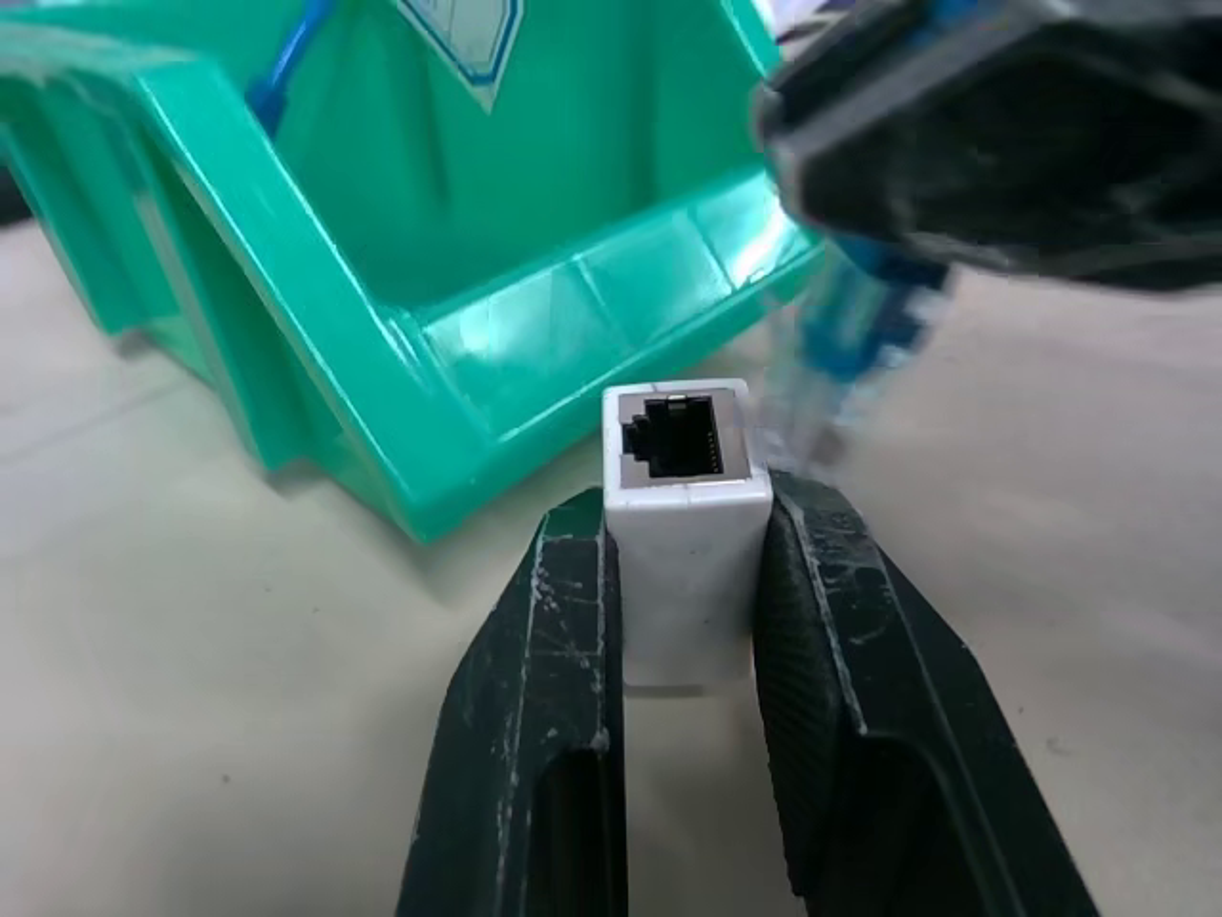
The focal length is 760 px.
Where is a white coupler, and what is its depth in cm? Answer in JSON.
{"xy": [688, 512], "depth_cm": 8.1}
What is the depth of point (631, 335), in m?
0.105
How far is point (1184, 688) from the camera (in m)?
0.094
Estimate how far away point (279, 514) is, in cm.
13.3
